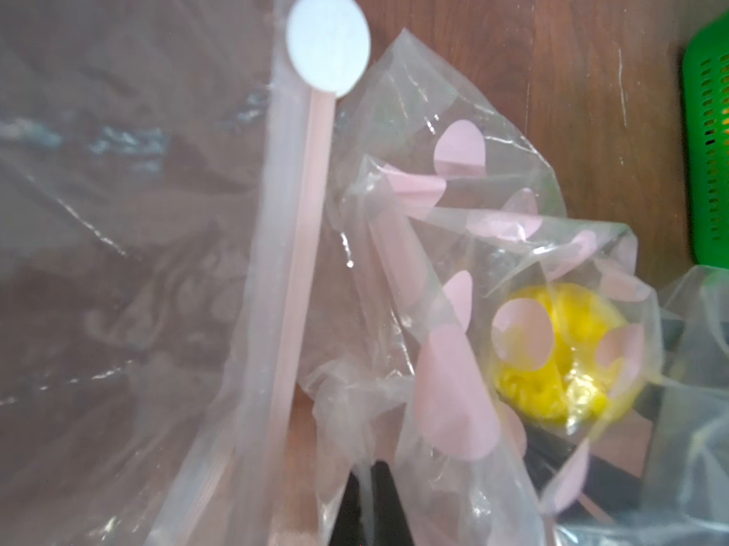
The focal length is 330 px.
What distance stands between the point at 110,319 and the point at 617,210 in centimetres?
29.3

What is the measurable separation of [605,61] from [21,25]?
0.30 meters

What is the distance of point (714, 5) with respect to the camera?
0.30m

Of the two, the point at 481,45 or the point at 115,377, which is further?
the point at 481,45

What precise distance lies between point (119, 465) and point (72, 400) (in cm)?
2.4

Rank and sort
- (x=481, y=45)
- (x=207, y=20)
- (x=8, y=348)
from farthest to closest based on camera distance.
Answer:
(x=481, y=45) > (x=207, y=20) > (x=8, y=348)

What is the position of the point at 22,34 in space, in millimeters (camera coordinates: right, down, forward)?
(-98, -64, 101)

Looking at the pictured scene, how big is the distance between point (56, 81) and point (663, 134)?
1.210 feet

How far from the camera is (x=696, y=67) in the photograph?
0.26 metres

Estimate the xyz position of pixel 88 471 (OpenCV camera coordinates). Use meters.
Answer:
(-0.086, 0.058, 0.105)

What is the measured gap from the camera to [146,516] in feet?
0.36

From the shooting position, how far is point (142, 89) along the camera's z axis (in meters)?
0.11

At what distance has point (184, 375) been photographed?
0.383 ft

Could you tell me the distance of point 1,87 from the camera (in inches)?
3.87

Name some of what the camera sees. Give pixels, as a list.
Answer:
- bumpy yellow pear (568, 368)

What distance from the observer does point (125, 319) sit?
4.31 inches

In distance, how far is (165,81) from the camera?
0.12 meters
